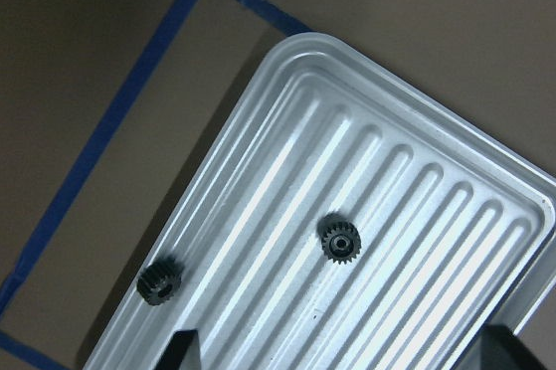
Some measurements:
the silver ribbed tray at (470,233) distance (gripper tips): 0.13 meters
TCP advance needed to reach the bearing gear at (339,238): 0.09 meters
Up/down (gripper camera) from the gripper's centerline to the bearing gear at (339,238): up
